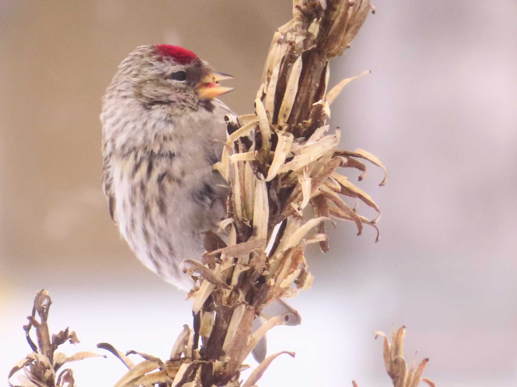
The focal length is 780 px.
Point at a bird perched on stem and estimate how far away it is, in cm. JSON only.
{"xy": [167, 158], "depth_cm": 25.4}
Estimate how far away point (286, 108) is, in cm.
18.0
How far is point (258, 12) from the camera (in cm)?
31.5
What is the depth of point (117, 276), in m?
0.347
